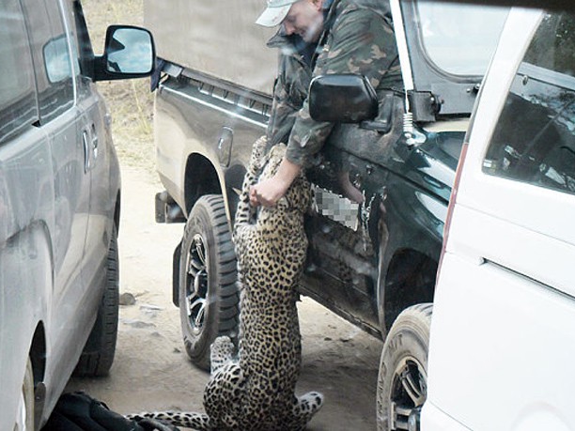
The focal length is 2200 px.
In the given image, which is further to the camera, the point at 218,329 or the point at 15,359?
the point at 218,329

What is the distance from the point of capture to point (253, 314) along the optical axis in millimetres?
9718

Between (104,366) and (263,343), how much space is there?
1.91 metres

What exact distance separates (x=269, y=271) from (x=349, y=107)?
1560mm

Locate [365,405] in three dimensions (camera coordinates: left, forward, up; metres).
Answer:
(-0.39, 11.09, -0.95)

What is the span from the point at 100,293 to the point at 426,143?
2.41 meters

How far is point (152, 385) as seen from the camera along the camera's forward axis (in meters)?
11.5

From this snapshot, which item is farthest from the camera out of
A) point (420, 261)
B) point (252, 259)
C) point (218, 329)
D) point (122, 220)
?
point (122, 220)

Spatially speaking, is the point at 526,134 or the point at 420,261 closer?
the point at 526,134

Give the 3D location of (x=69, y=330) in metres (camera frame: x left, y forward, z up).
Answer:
(0.75, 7.57, -0.40)

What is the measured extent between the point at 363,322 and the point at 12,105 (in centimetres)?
346

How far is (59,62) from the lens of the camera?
834 centimetres

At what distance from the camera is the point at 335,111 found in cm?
811

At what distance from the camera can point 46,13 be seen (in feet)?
26.6

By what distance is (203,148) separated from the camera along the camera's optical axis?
1248 centimetres

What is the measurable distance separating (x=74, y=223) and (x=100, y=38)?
29.9 metres

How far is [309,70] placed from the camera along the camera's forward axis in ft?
31.6

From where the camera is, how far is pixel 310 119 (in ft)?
29.2

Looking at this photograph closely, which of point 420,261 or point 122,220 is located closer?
point 420,261

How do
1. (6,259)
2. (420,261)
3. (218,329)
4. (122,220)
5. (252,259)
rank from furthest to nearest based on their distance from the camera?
(122,220) > (218,329) > (252,259) > (420,261) > (6,259)

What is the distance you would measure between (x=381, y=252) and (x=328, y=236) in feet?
3.54

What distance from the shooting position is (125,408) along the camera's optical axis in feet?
35.0

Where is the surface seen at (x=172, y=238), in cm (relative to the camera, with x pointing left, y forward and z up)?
(99, 1900, -20)
